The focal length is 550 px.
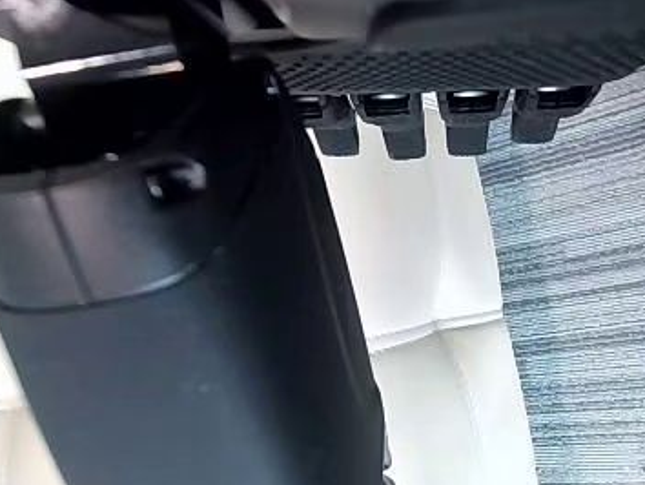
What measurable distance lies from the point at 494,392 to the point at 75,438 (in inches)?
17.92

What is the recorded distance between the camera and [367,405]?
0.069 m

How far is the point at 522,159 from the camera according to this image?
61.1cm

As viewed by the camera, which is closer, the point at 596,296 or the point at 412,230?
the point at 412,230

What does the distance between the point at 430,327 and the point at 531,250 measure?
0.285 metres

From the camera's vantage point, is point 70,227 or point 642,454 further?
point 642,454

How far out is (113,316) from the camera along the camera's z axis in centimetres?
5.1

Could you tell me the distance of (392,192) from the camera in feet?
1.215

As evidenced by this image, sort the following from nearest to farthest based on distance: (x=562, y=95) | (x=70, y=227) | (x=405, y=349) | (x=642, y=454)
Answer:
(x=70, y=227) < (x=562, y=95) < (x=405, y=349) < (x=642, y=454)

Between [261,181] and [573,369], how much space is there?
623mm

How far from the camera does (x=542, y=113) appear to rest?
10.8 cm

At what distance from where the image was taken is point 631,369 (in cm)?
55.3

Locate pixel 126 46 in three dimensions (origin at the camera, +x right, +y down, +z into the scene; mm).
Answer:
(-18, -19, 55)

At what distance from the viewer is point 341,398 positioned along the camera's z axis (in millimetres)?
62

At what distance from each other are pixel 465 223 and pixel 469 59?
421 millimetres

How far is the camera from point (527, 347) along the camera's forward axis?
612 millimetres

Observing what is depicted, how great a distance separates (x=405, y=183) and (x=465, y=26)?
1.116 ft

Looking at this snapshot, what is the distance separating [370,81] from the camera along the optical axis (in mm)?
74

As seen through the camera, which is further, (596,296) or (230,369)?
(596,296)

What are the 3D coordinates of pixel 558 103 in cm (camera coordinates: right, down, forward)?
(4.6, -2.7, 10.1)

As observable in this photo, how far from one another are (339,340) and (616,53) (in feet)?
0.160

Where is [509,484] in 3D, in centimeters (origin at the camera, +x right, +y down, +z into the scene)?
(15.2, 19.8, 43.1)

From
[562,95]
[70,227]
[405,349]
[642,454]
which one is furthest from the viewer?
[642,454]
